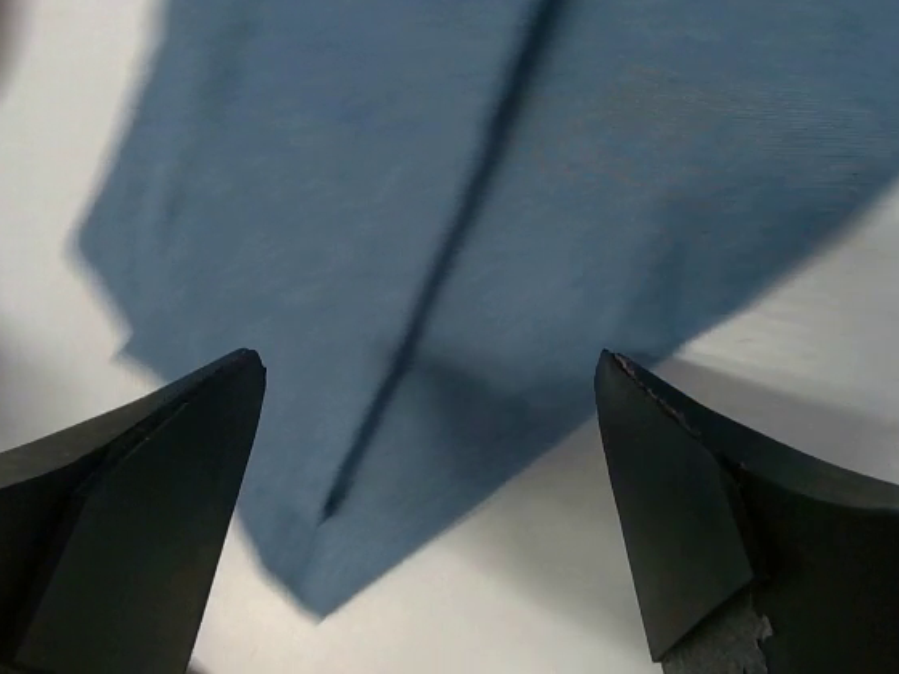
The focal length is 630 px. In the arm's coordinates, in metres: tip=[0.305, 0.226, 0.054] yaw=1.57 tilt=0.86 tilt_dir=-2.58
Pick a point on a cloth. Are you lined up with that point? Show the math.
Cloth: at (448, 151)
Going straight down, the gripper lands at: (504, 334)
Offset right in the image ≈ -0.017 m
Offset up in the image ≈ 0.051 m
Image right, in the arm's axes = (cos(yaw), sin(yaw)) = (cos(1.57), sin(1.57)) = (0.001, 1.000)
Image up, in the arm's axes = (-sin(yaw), cos(yaw)) = (-1.000, 0.001)
Move = offset right × image right + offset up × image up = -0.017 × (0.001, 1.000) + 0.051 × (-1.000, 0.001) = (-0.051, -0.017) m
Goal = tip + move = (0.305, 0.226) + (-0.051, -0.017) = (0.254, 0.209) m
Length of the move = √((-0.051)² + (-0.017)²) = 0.054 m
Lined up (within 0.02 m)? 0.054 ≥ 0.02, so no
